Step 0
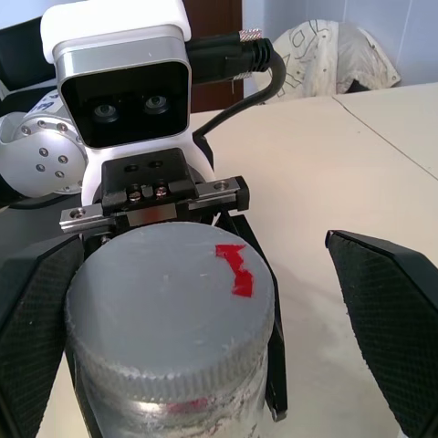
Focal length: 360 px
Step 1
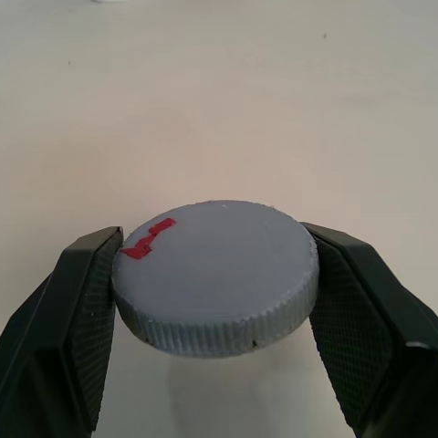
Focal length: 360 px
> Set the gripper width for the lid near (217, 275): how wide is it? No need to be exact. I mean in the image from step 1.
44 mm
